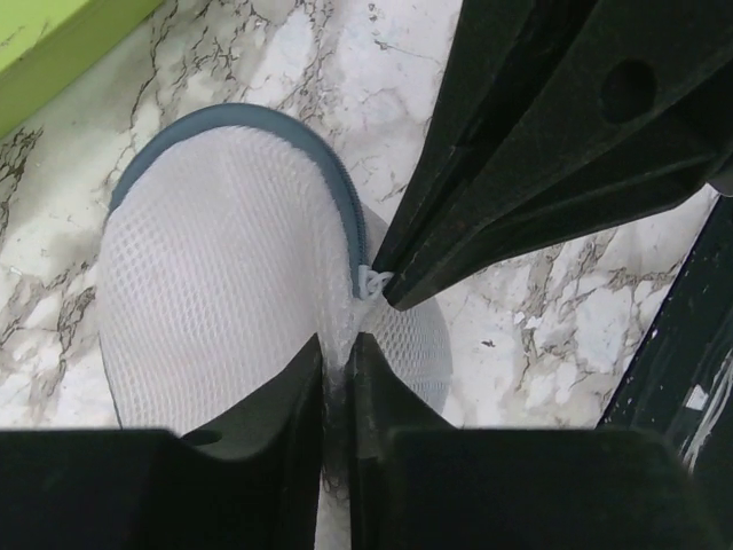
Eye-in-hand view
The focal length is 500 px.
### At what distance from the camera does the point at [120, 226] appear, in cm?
18 cm.

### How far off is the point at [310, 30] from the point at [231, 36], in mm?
46 mm.

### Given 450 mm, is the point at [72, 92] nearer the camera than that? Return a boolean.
True

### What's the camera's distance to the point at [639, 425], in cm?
33 cm.

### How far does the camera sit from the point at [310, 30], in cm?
30 cm.

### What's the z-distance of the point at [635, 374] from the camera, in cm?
33 cm.

